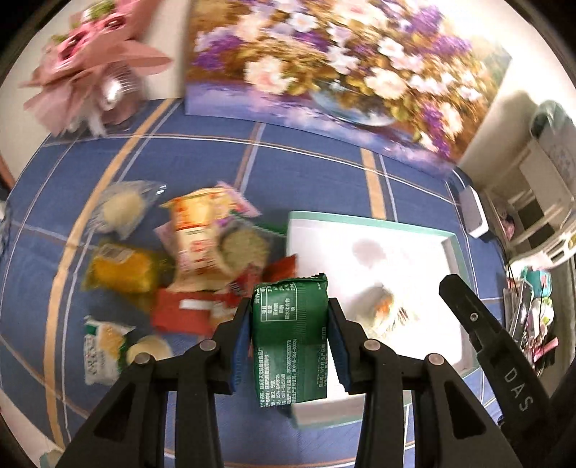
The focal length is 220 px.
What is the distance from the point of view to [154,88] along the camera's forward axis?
0.340 meters

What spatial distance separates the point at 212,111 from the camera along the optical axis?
0.347 meters

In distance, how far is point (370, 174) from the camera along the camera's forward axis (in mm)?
359

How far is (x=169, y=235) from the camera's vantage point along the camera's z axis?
215mm

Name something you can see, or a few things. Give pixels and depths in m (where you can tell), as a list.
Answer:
- pink bouquet (94, 65)
- green snack packet (291, 335): 0.104 m
- white box (372, 223): 0.276 m

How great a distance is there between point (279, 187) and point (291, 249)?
0.098 meters

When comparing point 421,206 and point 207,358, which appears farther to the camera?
point 421,206

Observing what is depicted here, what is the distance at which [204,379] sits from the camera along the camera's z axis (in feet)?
0.199

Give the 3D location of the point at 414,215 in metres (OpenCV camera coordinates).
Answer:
(0.222, -0.055, 0.339)

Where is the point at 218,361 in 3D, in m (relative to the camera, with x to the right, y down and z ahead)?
(-0.026, 0.043, 0.073)

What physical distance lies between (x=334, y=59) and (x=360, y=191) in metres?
0.235

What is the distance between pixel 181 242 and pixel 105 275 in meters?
0.102

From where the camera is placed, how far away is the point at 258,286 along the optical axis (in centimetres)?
10.9

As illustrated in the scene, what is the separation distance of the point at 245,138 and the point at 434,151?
0.389 m

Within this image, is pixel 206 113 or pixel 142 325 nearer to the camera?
pixel 142 325

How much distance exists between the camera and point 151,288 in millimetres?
188

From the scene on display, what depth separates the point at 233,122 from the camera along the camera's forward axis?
0.356 meters
